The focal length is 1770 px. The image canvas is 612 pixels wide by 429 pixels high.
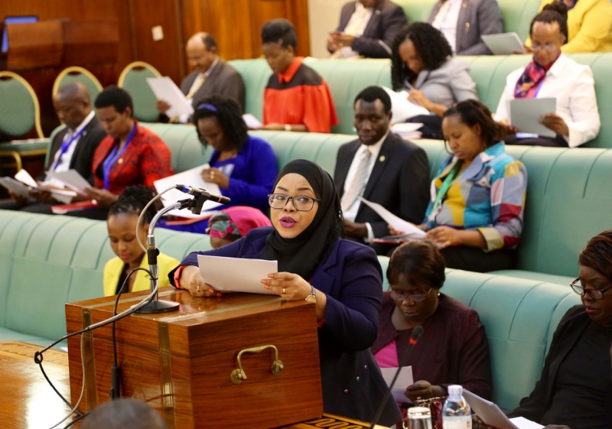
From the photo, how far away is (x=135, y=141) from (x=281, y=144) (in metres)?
1.05

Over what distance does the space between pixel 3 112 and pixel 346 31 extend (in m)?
2.92

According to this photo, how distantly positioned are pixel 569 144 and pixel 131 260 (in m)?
2.55

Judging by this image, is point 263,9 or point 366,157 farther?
point 263,9

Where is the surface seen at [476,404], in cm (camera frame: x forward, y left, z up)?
(400, -39, -43)

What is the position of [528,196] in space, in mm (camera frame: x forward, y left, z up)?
(7047, -888, 70)

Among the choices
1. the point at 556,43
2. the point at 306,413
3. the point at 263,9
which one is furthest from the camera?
the point at 263,9

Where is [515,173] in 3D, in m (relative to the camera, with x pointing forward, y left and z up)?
(6.87, -0.81, 0.16)

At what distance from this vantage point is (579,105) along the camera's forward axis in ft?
27.4

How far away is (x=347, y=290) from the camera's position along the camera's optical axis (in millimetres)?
4266

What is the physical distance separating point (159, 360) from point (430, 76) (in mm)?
6372

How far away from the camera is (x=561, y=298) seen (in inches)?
201

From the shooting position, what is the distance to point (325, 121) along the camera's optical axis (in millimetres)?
10891

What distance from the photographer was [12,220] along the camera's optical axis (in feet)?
28.0

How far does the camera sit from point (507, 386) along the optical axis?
5.29 m

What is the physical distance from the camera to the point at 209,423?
11.0 ft

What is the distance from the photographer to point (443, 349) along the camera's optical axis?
5352mm

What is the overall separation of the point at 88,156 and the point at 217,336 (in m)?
7.74

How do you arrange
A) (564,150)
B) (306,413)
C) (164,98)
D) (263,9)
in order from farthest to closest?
(263,9) > (164,98) > (564,150) > (306,413)

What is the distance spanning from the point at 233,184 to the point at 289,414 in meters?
5.12

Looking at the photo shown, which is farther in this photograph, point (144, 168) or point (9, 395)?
point (144, 168)

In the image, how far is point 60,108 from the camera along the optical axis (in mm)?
11367

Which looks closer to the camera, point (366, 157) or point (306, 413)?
point (306, 413)
